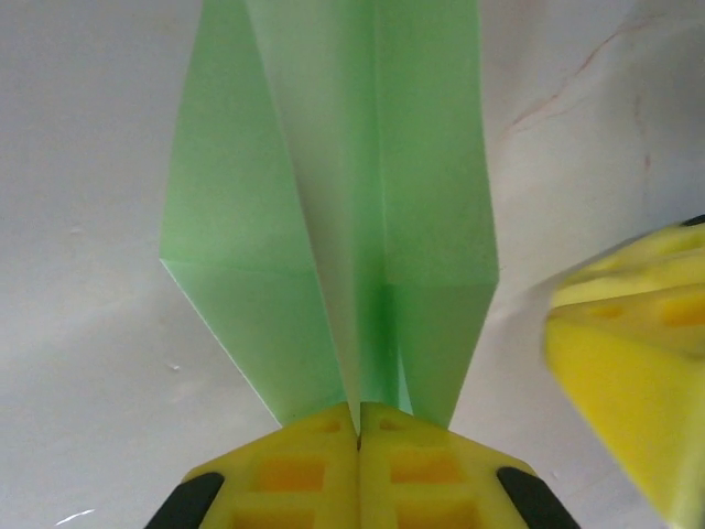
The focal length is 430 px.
1. Need depth of the light-green paper plane at (331, 198) from the camera.
9.7 centimeters
2. Which one is closer up, the spot at pixel (639, 380) or the spot at pixel (475, 17)?
the spot at pixel (639, 380)
3. how much behind the spot at pixel (43, 214) is the spot at pixel (585, 503)
7.1 centimeters
4. For this image, determine the depth of the spot at pixel (488, 69).
9.8 centimeters
